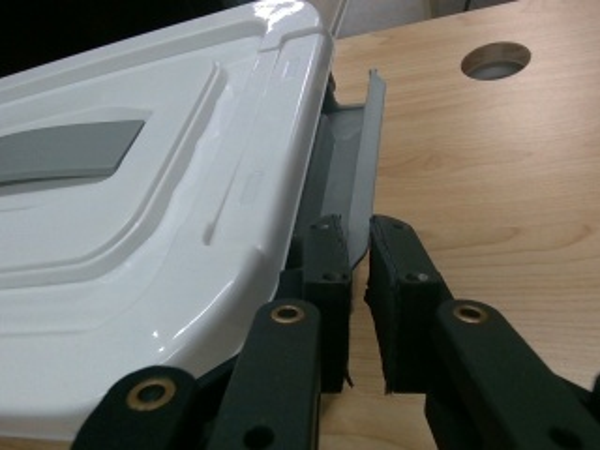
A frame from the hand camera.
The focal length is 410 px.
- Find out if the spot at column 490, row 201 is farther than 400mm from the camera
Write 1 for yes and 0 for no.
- 0
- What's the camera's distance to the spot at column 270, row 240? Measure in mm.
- Around 94mm
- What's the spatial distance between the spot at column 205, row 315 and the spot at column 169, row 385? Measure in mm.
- Around 28mm
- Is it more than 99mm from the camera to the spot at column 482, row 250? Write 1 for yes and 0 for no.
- 1
